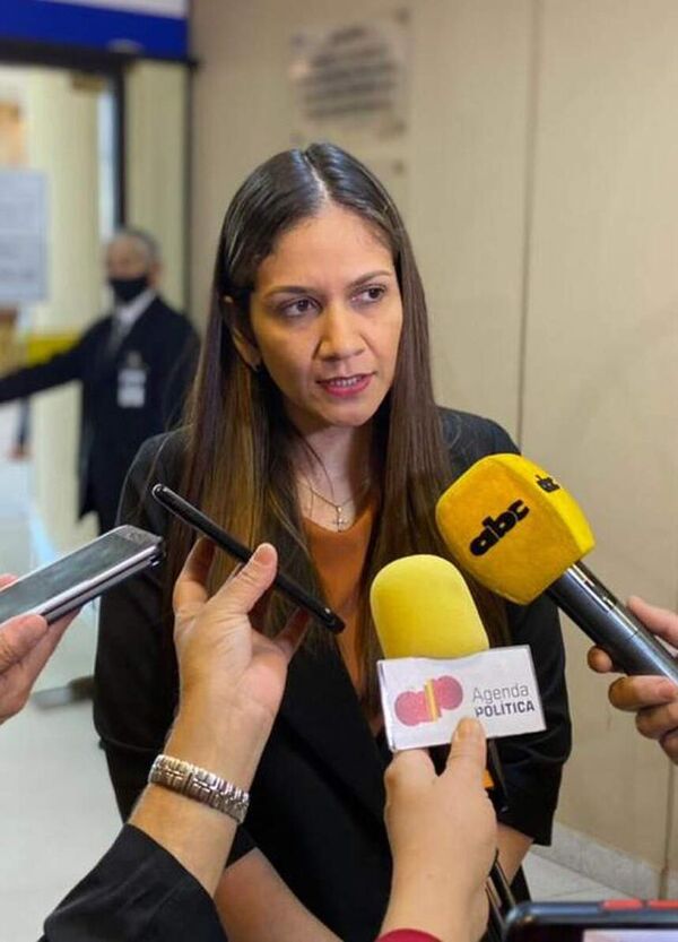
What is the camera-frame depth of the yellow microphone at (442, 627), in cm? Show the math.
Edge pixels: (381, 569), (513, 906)
Real span across the view ≈ 28.4 cm
Span in the image = √((513 - 381)² + (906 - 569)²) = 362 px
Focal length ≈ 1150 px
Depth = focal length · real span / span in the image = 1150 · 28.4 / 362 = 90.2 cm
